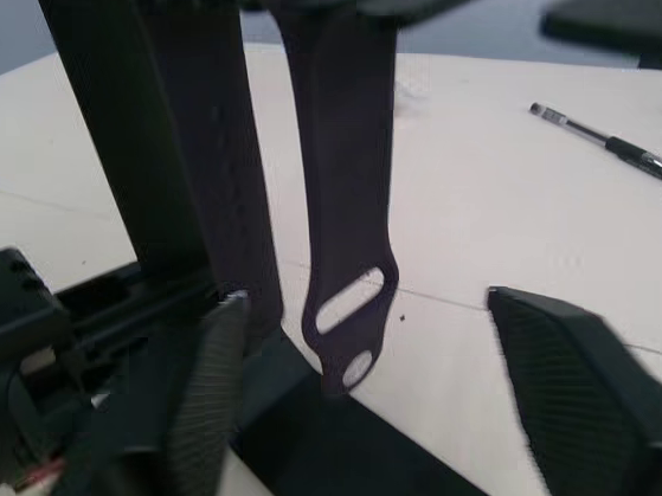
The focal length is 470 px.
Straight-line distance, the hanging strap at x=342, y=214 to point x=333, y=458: one hundred thirty-five millimetres.
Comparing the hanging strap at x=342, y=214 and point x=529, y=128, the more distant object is point x=529, y=128.
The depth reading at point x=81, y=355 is one hundred fifteen millimetres.
